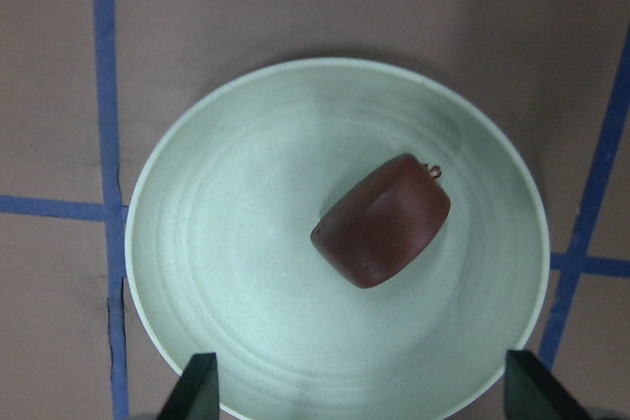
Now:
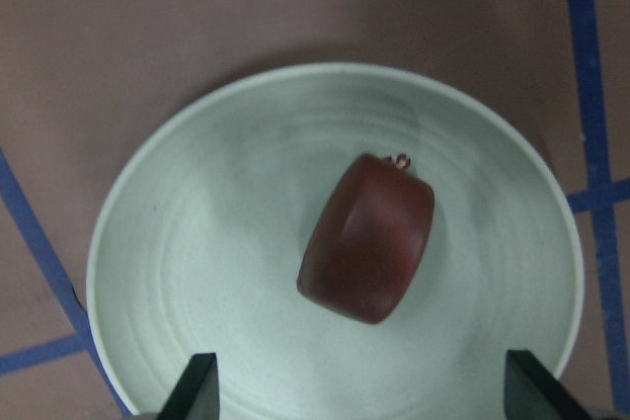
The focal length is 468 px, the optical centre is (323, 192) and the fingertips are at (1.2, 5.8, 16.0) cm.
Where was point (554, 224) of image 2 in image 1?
[532, 268]
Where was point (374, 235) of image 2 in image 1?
[394, 218]
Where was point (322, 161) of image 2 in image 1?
[370, 146]
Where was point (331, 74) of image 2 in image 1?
[413, 82]
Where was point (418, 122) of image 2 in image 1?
[459, 147]
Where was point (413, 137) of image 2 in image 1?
[450, 157]
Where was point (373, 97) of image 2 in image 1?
[434, 113]
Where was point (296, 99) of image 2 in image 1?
[373, 90]
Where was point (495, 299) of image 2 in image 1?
[458, 312]
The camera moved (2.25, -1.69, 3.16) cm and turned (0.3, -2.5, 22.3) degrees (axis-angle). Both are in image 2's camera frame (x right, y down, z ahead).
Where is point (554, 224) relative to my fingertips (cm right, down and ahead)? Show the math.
Same point in image 1: (532, 268)
Lens distortion: small
Corrected for the turn = (532, 268) rotated by (-0.3, 2.5, -22.3) degrees = (571, 181)
Shift in y = 181 - 224 = -43 px
Pixels from centre = 181 - 192 = -11 px
Depth = (focal length · move down - pixels from centre · move ahead) / shift = (468 · (-1.69) - (-11) · 3.16) / (-43) = (-790.92 - (-34.76)) / (-43) = -756.16 / (-43) = 17.6 cm
Right of the camera = (x - centre x) · depth / focal length = (554 - 323) · 17.6 / 468 = 8.7 cm
Down from the camera = (y - centre y) · depth / focal length = (224 - 192) · 17.6 / 468 = 1.2 cm
Offset = (right, down, depth) - fingertips = (8.7, 1.2, 17.6) - (1.2, 5.8, 16.0) = (7.5, -4.6, 1.6) cm
Would closing now pinch that exact spot? no
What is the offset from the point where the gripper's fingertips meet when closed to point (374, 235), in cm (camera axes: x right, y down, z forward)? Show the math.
Same point in image 1: (394, 218)
Lens distortion: small
Corrected for the turn = (394, 218) rotated by (-0.3, 2.5, -22.3) degrees = (420, 188)
Shift in y = 188 - 235 = -47 px
Pixels from centre = 188 - 192 = -4 px
Depth = (focal length · move down - pixels from centre · move ahead) / shift = (468 · (-1.69) - (-4) · 3.16) / (-47) = (-790.92 - (-12.64)) / (-47) = -778.28 / (-47) = 16.6 cm
Right of the camera = (x - centre x) · depth / focal length = (374 - 323) · 16.6 / 468 = 1.8 cm
Down from the camera = (y - centre y) · depth / focal length = (235 - 192) · 16.6 / 468 = 1.5 cm
Offset = (right, down, depth) - fingertips = (1.8, 1.5, 16.6) - (1.2, 5.8, 16.0) = (0.6, -4.3, 0.6) cm
Would closing now pinch that exact spot? no
